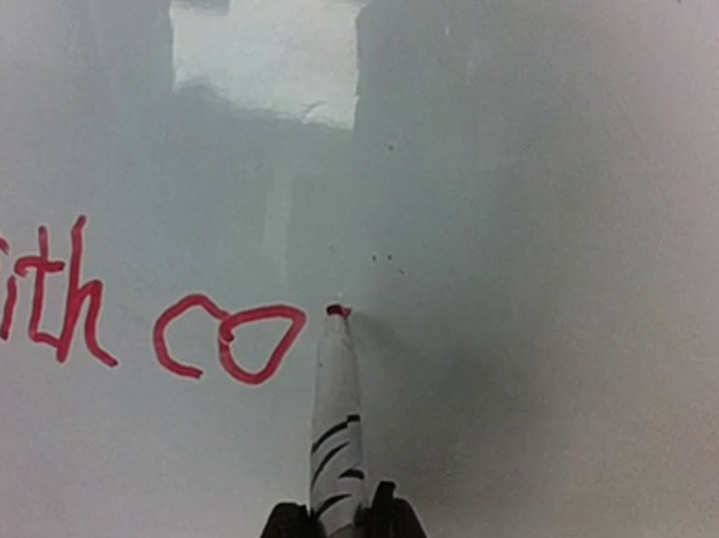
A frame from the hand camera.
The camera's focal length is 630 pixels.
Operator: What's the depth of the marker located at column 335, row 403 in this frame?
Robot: 12.1 cm
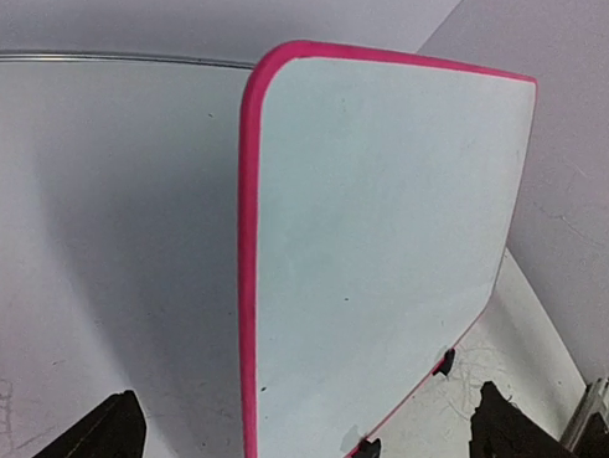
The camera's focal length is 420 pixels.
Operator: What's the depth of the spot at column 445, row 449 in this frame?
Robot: 39.5 cm
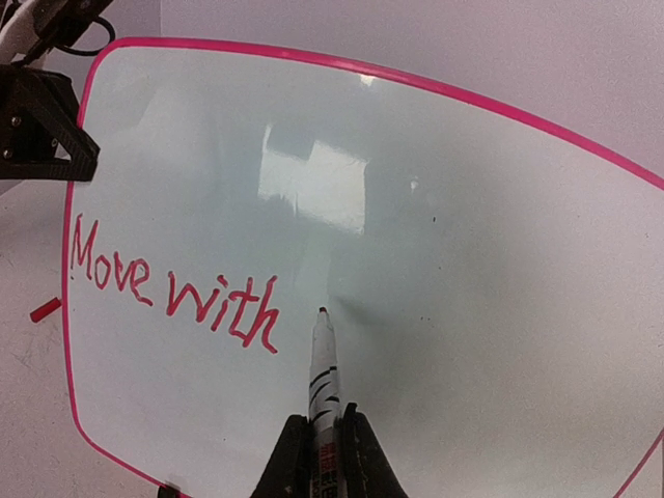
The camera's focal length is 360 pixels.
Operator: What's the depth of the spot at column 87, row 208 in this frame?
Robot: 19.5 cm
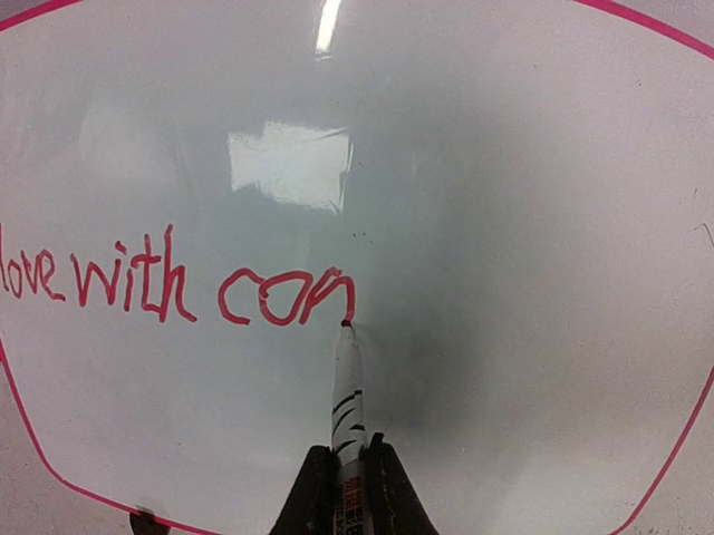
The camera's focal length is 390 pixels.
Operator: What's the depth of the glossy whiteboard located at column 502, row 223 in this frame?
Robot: 13.2 cm
